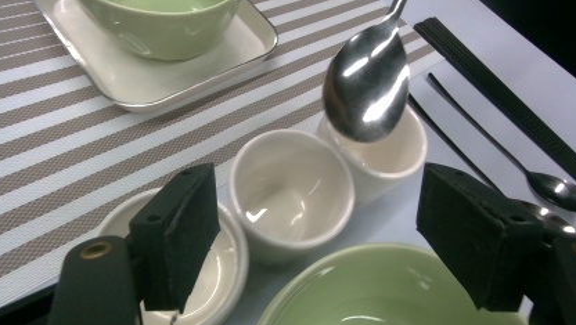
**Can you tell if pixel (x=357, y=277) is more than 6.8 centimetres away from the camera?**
Yes

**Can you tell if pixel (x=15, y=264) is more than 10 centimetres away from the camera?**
Yes

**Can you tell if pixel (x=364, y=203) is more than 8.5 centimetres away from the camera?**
Yes

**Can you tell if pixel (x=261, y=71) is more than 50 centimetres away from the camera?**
No

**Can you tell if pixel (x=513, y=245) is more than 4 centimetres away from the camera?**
Yes

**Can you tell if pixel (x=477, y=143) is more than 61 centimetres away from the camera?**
No

